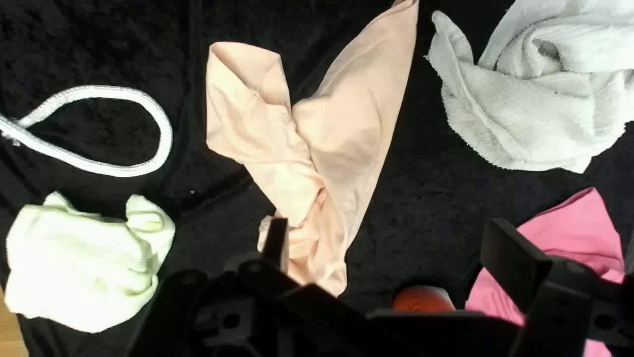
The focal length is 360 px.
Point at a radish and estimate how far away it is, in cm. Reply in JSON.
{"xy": [422, 299], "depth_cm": 44.9}
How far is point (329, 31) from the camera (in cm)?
37.7
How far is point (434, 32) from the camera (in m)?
0.371
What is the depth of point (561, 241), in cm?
44.6
